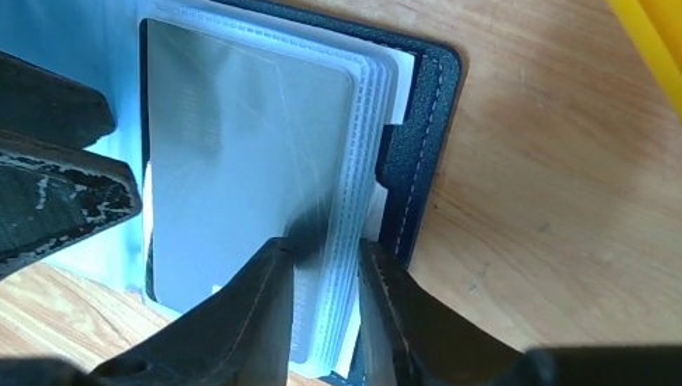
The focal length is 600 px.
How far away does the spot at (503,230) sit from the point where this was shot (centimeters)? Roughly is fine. 14cm
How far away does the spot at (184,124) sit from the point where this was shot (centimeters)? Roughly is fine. 15cm
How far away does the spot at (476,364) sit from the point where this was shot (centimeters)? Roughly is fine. 7cm
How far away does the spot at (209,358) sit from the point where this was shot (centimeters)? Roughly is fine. 8cm
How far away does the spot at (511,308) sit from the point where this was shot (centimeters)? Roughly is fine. 15cm
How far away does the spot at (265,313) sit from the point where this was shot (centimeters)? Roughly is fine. 10cm
